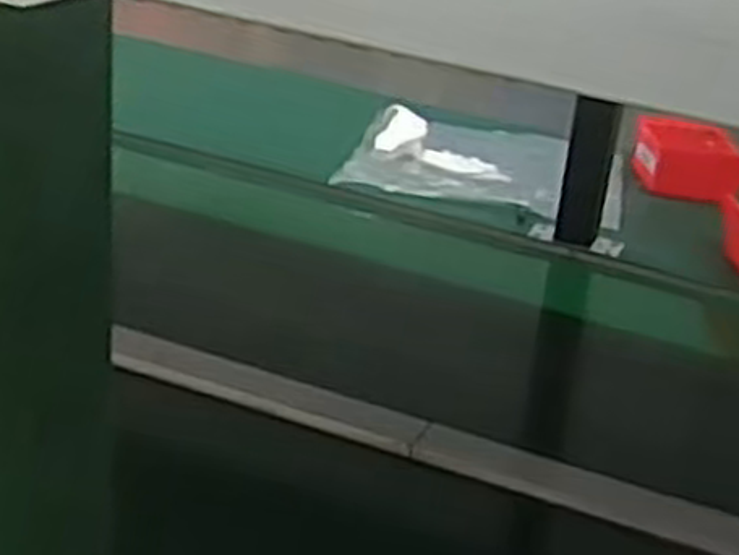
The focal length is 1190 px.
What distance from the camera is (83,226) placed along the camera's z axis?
40.0 cm

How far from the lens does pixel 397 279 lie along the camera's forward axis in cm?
151.1

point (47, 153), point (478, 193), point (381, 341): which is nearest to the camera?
point (47, 153)

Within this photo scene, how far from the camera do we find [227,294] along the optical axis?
1670 millimetres

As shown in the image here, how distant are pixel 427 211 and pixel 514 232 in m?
0.11

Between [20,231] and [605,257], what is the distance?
0.94 meters

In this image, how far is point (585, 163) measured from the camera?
123.3cm

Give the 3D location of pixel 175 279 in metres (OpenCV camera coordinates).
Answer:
(-0.271, 0.004, 1.696)

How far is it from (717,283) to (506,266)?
9.41 inches

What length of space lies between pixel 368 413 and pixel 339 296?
654 millimetres

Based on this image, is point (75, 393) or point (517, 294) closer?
point (75, 393)

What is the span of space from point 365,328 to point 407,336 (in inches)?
2.70

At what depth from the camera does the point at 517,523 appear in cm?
131.6

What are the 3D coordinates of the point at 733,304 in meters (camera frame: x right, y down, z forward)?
(0.395, 0.029, 1.265)

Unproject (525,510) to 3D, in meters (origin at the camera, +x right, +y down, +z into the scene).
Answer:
(0.175, 0.259, 1.310)

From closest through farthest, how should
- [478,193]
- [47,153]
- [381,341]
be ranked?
1. [47,153]
2. [478,193]
3. [381,341]

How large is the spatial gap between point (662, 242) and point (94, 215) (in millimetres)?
1082

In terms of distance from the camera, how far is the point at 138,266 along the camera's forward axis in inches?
67.05

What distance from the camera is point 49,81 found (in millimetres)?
375

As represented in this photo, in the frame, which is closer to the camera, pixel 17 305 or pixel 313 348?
pixel 17 305

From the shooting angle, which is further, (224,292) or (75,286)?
(224,292)

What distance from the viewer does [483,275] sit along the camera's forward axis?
4.603ft

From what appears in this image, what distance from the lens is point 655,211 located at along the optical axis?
1.42 metres
